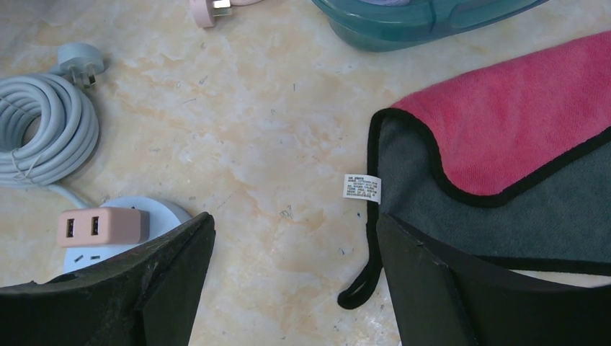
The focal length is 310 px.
| lateral correction for the round blue socket at pixel 165,218 | Left |
